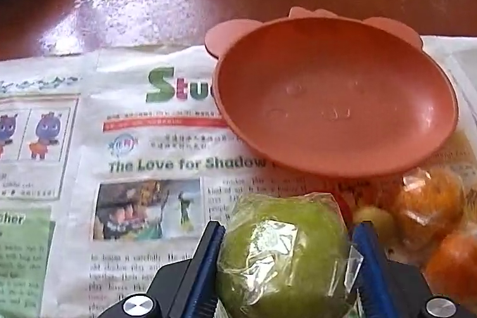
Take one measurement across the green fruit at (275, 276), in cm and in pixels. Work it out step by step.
Real size ≈ 3.2 cm
Edge pixels: (217, 276), (344, 276)
Size in the image = 344 − 217 = 127 px
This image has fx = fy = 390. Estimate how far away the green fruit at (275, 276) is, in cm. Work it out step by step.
Depth = focal length × real size / size in the image = 390 × 3.2 / 127 = 9.8 cm
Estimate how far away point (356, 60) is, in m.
0.274
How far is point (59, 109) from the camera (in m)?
0.225
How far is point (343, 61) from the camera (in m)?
0.274
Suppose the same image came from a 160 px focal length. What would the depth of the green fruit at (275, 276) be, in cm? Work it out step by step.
Depth = focal length × real size / size in the image = 160 × 3.2 / 127 = 4.0 cm
